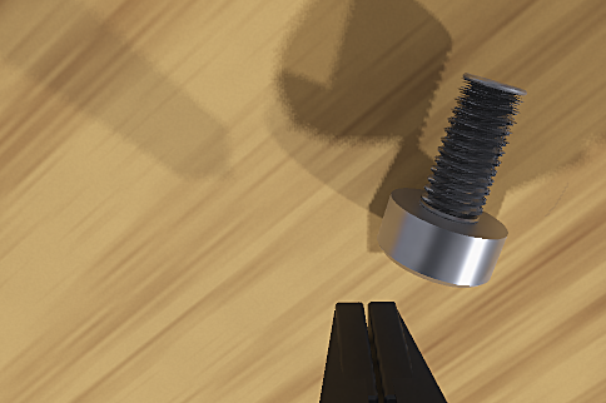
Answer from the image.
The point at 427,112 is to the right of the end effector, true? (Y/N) Y.
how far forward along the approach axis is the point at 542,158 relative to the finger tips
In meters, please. Estimated 0.031 m.
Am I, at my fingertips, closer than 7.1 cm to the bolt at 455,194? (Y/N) Y.
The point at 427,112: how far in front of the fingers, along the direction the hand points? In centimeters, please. Approximately 3.2 cm.
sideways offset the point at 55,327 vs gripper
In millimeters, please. Best guess: 91 mm to the left.
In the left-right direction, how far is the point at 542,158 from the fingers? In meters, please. About 0.051 m to the right, I think.
